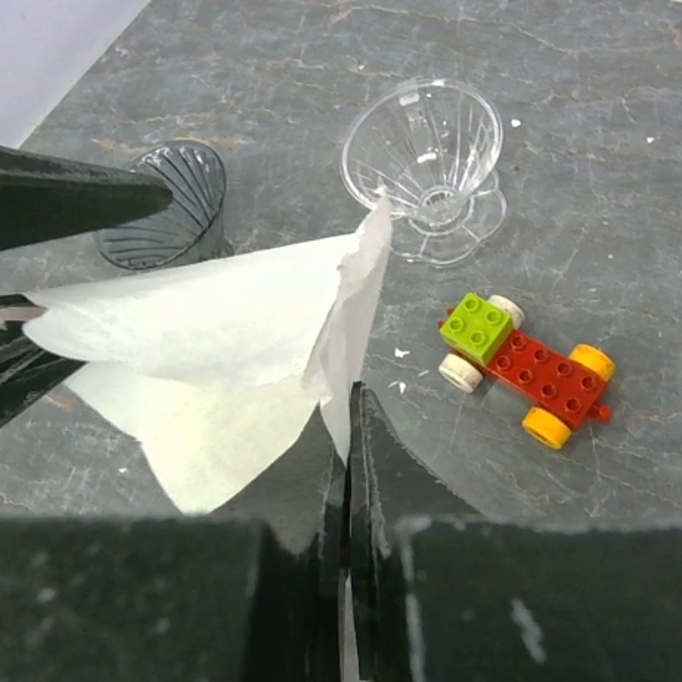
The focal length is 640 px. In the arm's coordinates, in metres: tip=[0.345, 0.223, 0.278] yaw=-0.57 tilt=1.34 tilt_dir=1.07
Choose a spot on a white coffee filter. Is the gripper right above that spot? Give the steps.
White coffee filter: pixel (208, 343)
Going straight down, the gripper lands at: (486, 542)
Gap right in the picture ≈ -0.023 m
Gap up in the picture ≈ 0.007 m
Picture right, in the arm's axes = (cos(yaw), sin(yaw)) = (cos(-0.57), sin(-0.57)) = (0.842, -0.540)
Picture up, in the arm's axes = (-sin(yaw), cos(yaw)) = (0.540, 0.842)
Move = gap right × picture right + gap up × picture up = -0.023 × (0.842, -0.540) + 0.007 × (0.540, 0.842) = (-0.016, 0.018) m
Goal = tip + move = (0.345, 0.223) + (-0.016, 0.018) = (0.329, 0.241) m
Distance to move = √((-0.016)² + 0.018²) = 0.024 m
Lined up (within 0.02 m)? 0.024 ≥ 0.02, so no
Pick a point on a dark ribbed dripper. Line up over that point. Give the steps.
Dark ribbed dripper: pixel (194, 191)
Going straight down, the gripper lands at: (486, 542)
Gap right in the picture ≈ -0.196 m
Gap up in the picture ≈ 0.263 m
Picture right, in the arm's axes = (cos(yaw), sin(yaw)) = (cos(-0.57), sin(-0.57)) = (0.842, -0.540)
Picture up, in the arm's axes = (-sin(yaw), cos(yaw)) = (0.540, 0.842)
Move = gap right × picture right + gap up × picture up = -0.196 × (0.842, -0.540) + 0.263 × (0.540, 0.842) = (-0.023, 0.327) m
Goal = tip + move = (0.345, 0.223) + (-0.023, 0.327) = (0.322, 0.550) m
Distance to move = √((-0.023)² + 0.327²) = 0.328 m
Lined up to begin with (within 0.02 m)? 0.328 ≥ 0.02, so no
